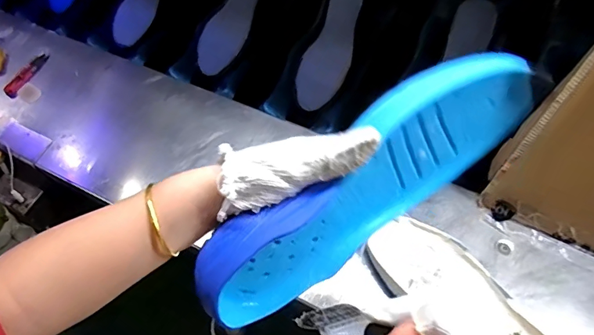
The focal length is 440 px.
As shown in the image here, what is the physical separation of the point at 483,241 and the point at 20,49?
0.814 meters

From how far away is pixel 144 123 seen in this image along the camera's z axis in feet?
2.227

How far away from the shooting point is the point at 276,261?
13.88 inches

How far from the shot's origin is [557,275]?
0.595m

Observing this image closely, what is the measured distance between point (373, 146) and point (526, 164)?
0.306 m

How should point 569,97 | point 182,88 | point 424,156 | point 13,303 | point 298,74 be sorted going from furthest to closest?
1. point 298,74
2. point 182,88
3. point 569,97
4. point 424,156
5. point 13,303

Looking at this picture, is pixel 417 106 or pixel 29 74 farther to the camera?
pixel 29 74

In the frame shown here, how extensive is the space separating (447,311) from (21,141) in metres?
0.641

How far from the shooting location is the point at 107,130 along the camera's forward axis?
0.667 meters

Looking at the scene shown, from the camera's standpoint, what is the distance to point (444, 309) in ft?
1.782

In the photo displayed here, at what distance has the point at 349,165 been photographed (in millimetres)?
305

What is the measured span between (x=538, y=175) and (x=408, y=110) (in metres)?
0.300

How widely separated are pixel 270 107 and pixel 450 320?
400 mm

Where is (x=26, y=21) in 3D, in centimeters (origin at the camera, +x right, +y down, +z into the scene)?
(-51.7, -27.9, 76.0)

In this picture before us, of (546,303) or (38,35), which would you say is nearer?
(546,303)

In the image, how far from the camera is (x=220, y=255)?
319 mm

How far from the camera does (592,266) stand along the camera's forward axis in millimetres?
602

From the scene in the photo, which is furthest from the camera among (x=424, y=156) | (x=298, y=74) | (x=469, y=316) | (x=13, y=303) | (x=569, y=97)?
(x=298, y=74)

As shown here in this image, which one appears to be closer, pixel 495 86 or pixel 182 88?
pixel 495 86

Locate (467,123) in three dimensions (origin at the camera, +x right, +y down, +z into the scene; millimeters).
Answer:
(125, -34, 353)

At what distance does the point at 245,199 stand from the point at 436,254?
0.329 m

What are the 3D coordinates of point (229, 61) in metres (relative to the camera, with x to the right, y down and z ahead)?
(-0.125, -0.194, 0.783)

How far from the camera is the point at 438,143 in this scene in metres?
0.359
